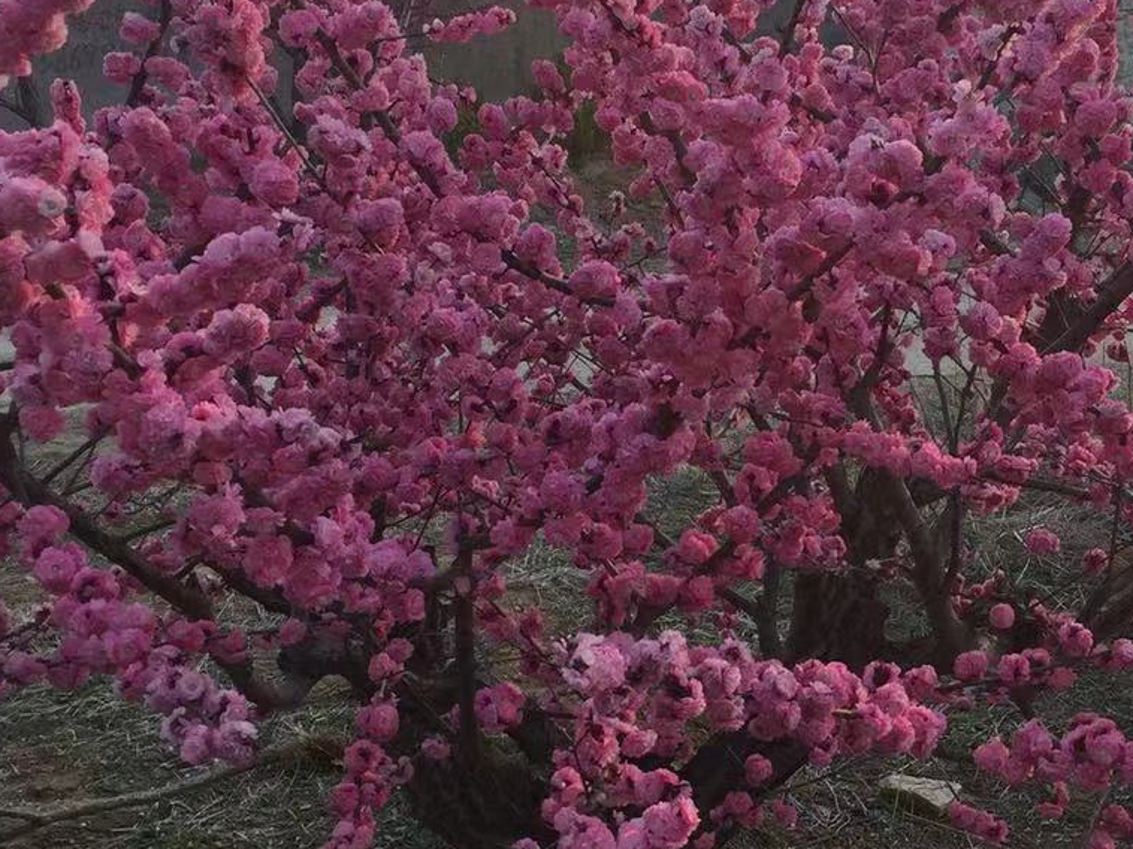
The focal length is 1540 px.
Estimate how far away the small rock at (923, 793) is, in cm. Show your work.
Opposite edges: (879, 784), (955, 803)
Real size: about 19.8 cm
Size in the image = sqrt((955 - 879)^2 + (803 - 784)^2) = 78 px
Distance = focal length * real size / size in the image = 1540 * 19.8 / 78 = 390.9 cm
